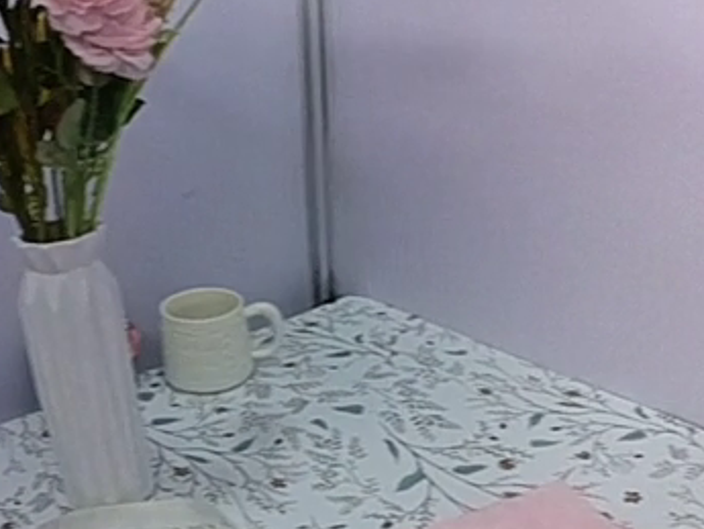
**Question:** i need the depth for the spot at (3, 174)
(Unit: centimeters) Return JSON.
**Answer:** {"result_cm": 44.4}

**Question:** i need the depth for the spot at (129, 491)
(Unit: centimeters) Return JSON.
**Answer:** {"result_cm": 53.0}

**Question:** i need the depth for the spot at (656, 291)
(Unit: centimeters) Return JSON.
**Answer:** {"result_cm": 62.6}

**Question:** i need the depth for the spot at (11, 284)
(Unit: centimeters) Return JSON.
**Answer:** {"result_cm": 69.6}

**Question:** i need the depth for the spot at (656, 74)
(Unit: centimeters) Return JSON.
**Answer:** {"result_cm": 56.8}

